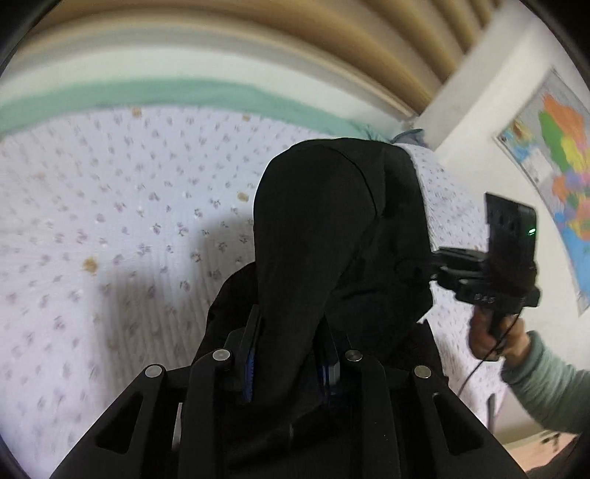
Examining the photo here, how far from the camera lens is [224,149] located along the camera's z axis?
0.38 m

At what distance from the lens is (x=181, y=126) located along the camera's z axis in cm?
35.1

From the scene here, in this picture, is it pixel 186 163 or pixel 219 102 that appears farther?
pixel 219 102

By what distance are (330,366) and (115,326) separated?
242 millimetres

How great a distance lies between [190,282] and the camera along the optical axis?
0.848ft

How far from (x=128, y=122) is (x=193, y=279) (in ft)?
1.07

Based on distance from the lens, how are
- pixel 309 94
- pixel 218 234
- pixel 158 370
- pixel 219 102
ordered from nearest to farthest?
pixel 158 370, pixel 218 234, pixel 219 102, pixel 309 94

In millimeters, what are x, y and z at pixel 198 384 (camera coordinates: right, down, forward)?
(-30, 43, 61)

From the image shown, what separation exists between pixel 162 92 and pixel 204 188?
28.5cm

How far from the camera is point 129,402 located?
49mm

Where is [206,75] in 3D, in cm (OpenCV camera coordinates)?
(-20.4, -42.6, 40.3)

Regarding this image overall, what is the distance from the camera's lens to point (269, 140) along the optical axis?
0.46 m

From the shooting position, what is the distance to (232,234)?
1.049 ft

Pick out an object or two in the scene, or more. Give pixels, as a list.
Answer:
- black garment (321, 228)

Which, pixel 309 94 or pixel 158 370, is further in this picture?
pixel 309 94

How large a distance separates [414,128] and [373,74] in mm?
359

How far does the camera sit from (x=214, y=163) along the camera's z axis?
358mm

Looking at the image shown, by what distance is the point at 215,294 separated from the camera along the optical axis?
0.27 m
